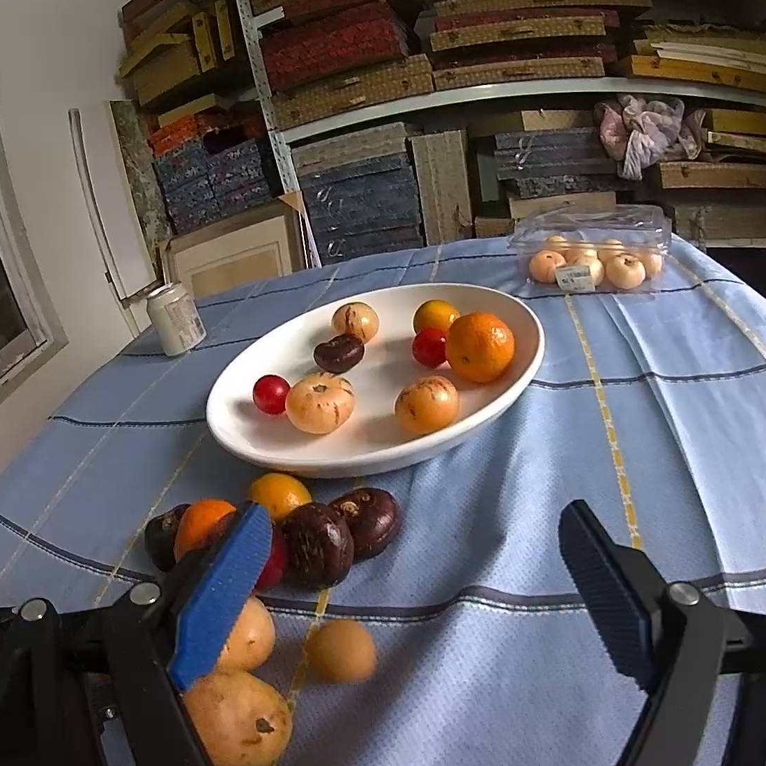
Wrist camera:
### To crop this photo so the speckled orange-yellow tomato seen at column 426, row 406 stays in but the small red tomato seen at column 271, row 390 is cut off, which side should I trim from, right or left? Return JSON.
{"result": "left"}

### Suppose the speckled orange-yellow tomato seen at column 426, row 406 is pushed on its right side, camera view. Does it slide toward the small red tomato seen at column 271, row 390? Return JSON.
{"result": "yes"}

